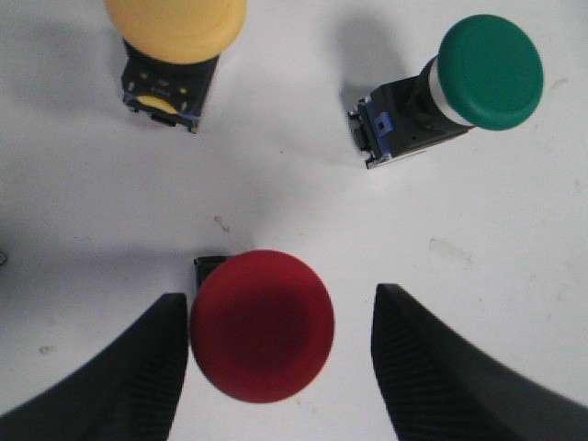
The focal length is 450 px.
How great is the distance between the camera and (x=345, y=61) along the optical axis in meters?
0.221

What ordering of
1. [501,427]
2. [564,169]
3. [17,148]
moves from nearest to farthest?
[501,427] < [17,148] < [564,169]

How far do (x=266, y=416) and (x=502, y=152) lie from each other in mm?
174

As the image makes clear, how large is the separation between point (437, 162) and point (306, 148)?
6.8 centimetres

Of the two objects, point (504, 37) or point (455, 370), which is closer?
point (455, 370)

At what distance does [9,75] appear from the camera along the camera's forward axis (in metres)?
0.186

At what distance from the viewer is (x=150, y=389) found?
8.4 centimetres

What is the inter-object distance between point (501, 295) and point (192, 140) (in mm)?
169

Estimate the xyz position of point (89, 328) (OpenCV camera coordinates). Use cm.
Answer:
(-8.3, 5.2, 18.4)

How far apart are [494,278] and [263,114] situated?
0.141 metres

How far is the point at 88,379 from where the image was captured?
7.4 cm

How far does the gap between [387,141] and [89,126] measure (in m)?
0.125

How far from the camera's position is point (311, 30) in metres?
0.219

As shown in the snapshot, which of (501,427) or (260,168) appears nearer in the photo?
(501,427)

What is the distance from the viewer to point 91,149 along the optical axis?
0.191 meters

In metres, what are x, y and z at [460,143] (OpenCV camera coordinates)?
(0.085, -0.029, 0.232)

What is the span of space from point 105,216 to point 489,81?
0.508 feet

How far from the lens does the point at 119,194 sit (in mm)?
191

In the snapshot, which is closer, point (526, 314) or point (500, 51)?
point (500, 51)

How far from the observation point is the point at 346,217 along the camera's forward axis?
0.213 m

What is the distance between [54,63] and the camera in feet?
0.626

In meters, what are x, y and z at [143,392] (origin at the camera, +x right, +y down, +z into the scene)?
(-0.027, 0.034, 0.081)

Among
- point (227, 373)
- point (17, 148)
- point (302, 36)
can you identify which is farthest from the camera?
point (302, 36)
